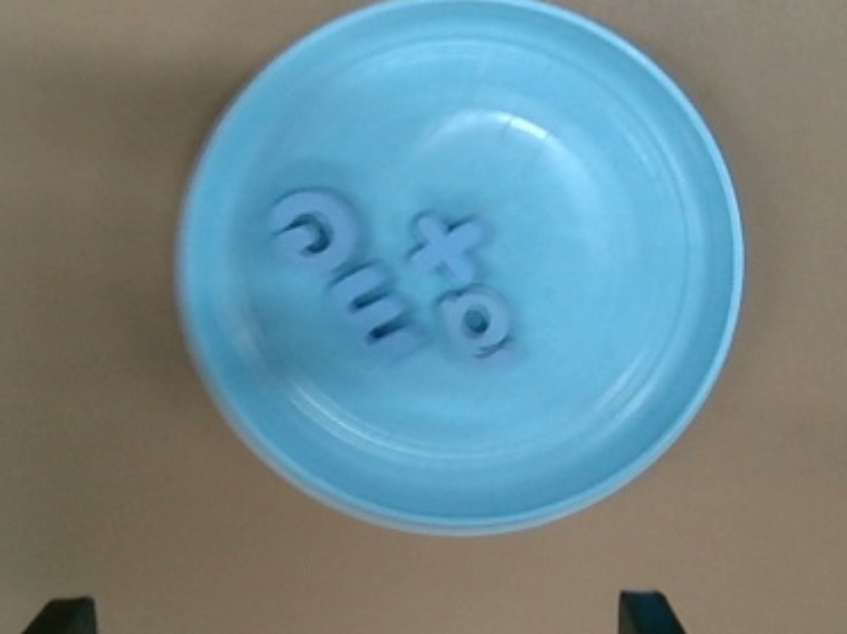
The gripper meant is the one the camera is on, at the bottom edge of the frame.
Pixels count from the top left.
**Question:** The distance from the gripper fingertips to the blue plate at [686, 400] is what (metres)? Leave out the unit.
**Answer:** 0.19

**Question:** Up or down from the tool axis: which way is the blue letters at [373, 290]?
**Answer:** up

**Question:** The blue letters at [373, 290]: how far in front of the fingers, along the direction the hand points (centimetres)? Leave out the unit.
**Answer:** 18

